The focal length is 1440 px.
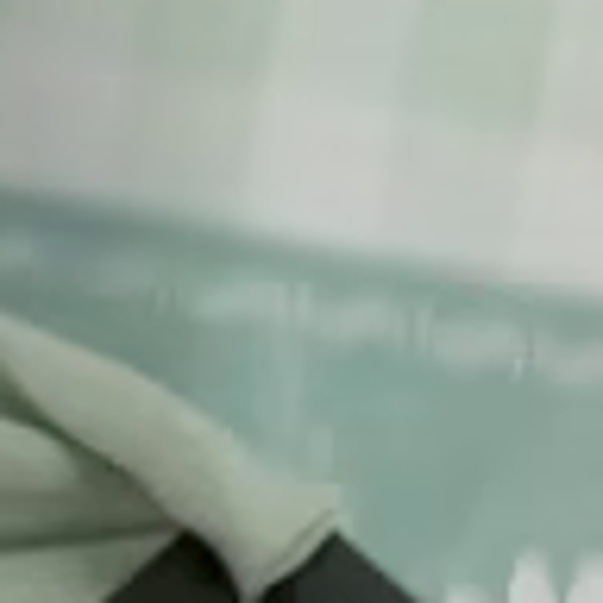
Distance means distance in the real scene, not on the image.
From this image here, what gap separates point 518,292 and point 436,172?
43 millimetres

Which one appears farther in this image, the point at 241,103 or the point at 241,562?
the point at 241,103

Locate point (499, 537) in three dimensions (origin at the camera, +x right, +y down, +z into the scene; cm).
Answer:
(5.9, 7.0, 43.3)

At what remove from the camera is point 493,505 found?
1.419 ft

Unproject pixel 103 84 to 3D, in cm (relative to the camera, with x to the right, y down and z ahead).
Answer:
(-5.9, -6.5, 42.6)

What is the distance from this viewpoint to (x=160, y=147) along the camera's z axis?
0.427 meters

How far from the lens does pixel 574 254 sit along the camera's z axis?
0.430m

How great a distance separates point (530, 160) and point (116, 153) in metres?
0.123

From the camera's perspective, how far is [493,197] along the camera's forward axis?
1.406 ft

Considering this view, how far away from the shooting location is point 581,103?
42.8 centimetres

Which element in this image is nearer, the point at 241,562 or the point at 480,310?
the point at 241,562

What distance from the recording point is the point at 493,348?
0.431 metres

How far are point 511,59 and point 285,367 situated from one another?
0.371ft

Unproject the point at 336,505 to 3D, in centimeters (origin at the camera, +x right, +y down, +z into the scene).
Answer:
(1.0, 6.1, 43.1)

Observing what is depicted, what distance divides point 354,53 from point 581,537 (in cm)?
15.8

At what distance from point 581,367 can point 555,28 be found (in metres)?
0.101

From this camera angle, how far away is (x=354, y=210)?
0.428 meters

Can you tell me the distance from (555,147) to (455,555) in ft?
0.410

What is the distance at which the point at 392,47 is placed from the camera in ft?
1.399

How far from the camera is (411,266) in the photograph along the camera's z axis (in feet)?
1.408
